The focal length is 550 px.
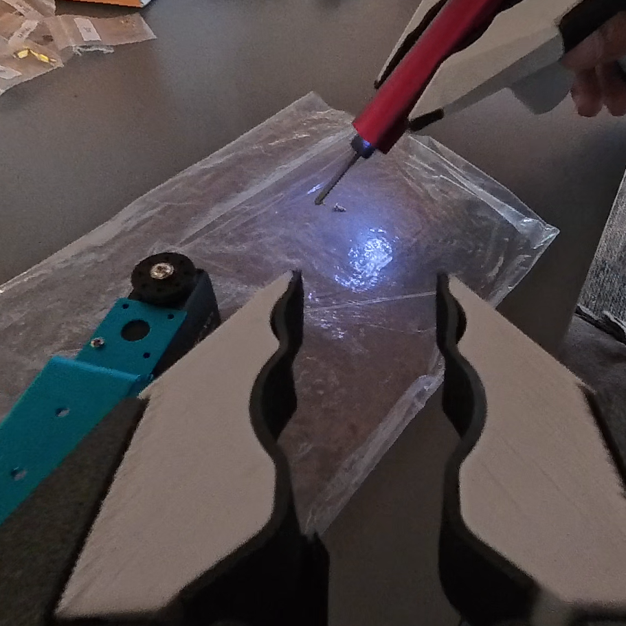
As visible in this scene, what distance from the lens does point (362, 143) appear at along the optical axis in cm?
24.4

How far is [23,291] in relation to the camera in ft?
0.82

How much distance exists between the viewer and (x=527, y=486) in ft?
0.24

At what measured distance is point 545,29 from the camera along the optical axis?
19.8 cm

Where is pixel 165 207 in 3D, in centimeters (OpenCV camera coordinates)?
(-6.9, -5.0, 28.2)

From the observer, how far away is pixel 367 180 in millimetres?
287

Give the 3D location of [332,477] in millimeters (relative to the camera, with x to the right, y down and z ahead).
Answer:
(8, 57, 188)

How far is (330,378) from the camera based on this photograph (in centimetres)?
21.3

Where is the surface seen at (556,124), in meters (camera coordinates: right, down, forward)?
(0.144, -0.109, 0.312)

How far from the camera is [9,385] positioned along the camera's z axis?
0.725 feet

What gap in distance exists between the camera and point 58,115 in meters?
0.34

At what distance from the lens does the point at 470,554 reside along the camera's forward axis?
6.8cm

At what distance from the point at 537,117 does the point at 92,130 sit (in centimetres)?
25.3
